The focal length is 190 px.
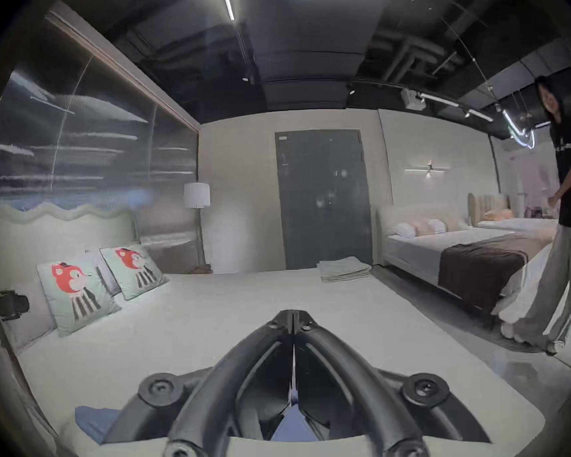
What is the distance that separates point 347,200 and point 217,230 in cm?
215.8

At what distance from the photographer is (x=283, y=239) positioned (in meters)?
2.952

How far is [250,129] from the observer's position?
9.537 ft

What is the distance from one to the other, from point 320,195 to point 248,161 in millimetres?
1283

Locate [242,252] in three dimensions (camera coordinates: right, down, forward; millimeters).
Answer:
(-701, 391, 2983)

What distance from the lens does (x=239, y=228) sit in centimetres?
297.1

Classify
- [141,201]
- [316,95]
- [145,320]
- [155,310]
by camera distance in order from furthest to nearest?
[316,95] > [141,201] > [155,310] > [145,320]

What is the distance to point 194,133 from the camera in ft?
9.340

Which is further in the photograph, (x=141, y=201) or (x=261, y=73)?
(x=261, y=73)

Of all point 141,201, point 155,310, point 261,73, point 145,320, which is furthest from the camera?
point 261,73

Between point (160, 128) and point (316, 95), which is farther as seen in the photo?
point (316, 95)

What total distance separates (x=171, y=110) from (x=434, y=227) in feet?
13.757

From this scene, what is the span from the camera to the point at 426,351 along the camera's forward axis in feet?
1.117

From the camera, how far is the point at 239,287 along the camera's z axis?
3.534ft

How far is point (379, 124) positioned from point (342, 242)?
7.341 feet

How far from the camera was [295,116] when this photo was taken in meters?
2.850

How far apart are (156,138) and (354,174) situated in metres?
2.926

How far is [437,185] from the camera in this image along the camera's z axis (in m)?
2.708

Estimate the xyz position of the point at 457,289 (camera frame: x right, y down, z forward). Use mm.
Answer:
(1398, 506, 1057)

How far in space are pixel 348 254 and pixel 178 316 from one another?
8.749 feet

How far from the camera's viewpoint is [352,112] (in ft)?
9.155

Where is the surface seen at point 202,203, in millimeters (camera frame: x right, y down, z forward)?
(-1064, -320, 2269)

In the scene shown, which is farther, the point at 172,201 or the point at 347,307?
the point at 172,201
